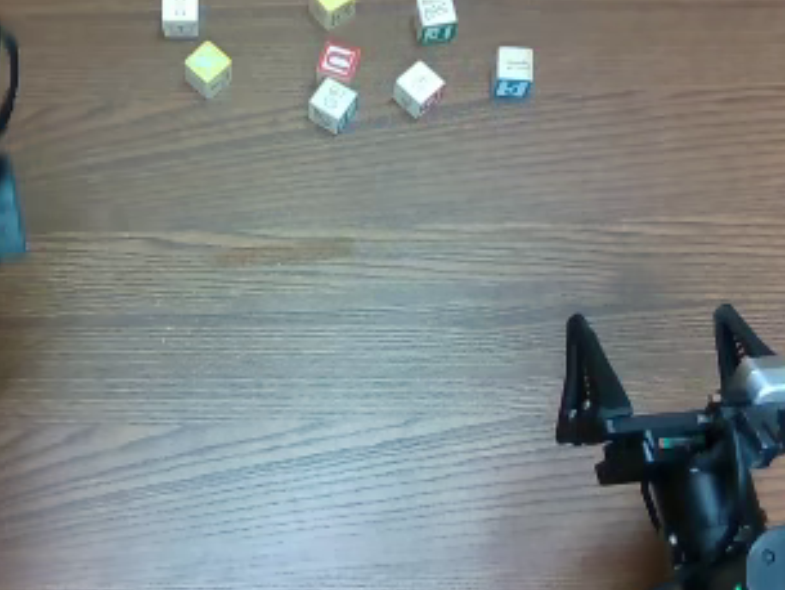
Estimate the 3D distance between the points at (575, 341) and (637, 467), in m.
0.09
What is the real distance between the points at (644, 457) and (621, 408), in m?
0.03
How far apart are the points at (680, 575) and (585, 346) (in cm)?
14.3
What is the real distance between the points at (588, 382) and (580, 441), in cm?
3.6
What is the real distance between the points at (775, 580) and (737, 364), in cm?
19.8
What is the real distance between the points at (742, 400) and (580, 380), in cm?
10.6
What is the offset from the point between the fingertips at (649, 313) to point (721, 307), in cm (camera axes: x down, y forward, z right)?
-0.3, 0.5, 4.8
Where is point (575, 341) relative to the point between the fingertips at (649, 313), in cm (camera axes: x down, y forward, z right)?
1.7, -1.1, -5.1
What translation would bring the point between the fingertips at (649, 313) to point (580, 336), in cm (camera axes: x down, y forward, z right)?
1.4, -1.9, -5.0
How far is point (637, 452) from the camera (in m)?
0.68
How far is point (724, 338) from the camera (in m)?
0.76
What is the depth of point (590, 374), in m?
0.70
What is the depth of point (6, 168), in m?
0.73
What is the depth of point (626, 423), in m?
0.68
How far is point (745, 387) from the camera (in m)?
0.75
